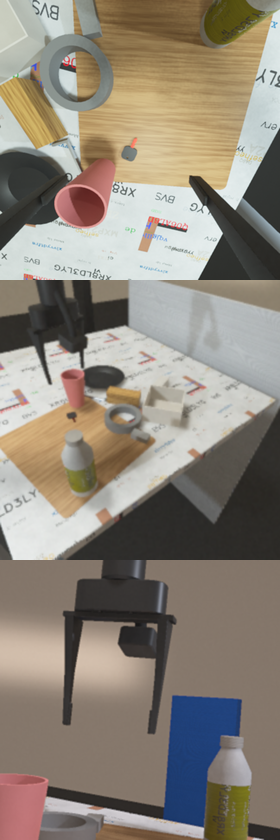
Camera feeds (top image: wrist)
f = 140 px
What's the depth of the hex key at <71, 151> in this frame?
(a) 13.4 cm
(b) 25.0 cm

b

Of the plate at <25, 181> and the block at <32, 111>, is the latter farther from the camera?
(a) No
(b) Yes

a

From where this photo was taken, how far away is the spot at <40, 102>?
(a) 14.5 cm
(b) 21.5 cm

b

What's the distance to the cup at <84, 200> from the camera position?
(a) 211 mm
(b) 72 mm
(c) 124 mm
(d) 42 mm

a

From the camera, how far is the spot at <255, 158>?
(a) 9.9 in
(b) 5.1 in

a

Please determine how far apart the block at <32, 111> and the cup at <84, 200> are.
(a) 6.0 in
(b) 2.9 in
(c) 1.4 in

a

